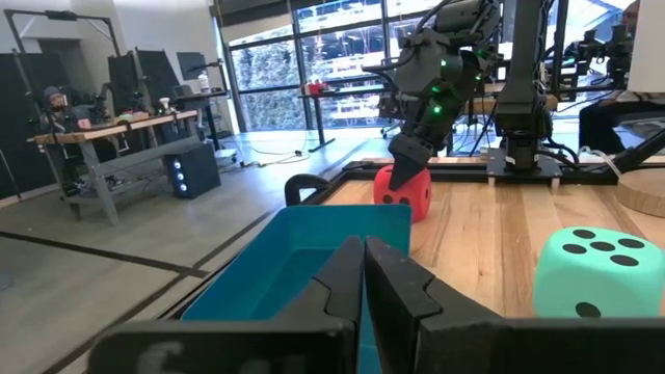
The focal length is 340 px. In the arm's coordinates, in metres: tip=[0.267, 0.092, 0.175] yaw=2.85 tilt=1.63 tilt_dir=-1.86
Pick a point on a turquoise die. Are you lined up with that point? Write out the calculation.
Turquoise die: at (601, 265)
Spot straight below the gripper: below the image
Offset right in the image ≈ 0.187 m
Offset up in the image ≈ 0.135 m
Image right, in the arm's axes = (cos(yaw), sin(yaw)) = (cos(2.85), sin(2.85)) = (-0.958, 0.287)
Image up, in the arm's axes = (-sin(yaw), cos(yaw)) = (-0.287, -0.958)
Move = offset right · image right + offset up · image up = 0.187 · (-0.958, 0.287) + 0.135 · (-0.287, -0.958) = (-0.218, -0.076) m
Target = tip + move = (0.267, 0.092) + (-0.218, -0.076) = (0.049, 0.016) m
Distance to move = √((-0.218)² + (-0.076)²) = 0.231 m
Lined up (within 0.02 m)? 0.231 ≥ 0.02, so no
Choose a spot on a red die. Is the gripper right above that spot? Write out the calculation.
Red die: at (411, 195)
Spot straight below the gripper: below the image
Offset right in the image ≈ 0.094 m
Offset up in the image ≈ 0.405 m
Image right, in the arm's axes = (cos(yaw), sin(yaw)) = (cos(2.85), sin(2.85)) = (-0.958, 0.287)
Image up, in the arm's axes = (-sin(yaw), cos(yaw)) = (-0.287, -0.958)
Move = offset right · image right + offset up · image up = 0.094 · (-0.958, 0.287) + 0.405 · (-0.287, -0.958) = (-0.206, -0.361) m
Target = tip + move = (0.267, 0.092) + (-0.206, -0.361) = (0.061, -0.269) m
Distance to move = √((-0.206)² + (-0.361)²) = 0.416 m
Lined up (within 0.02 m)? 0.416 ≥ 0.02, so no
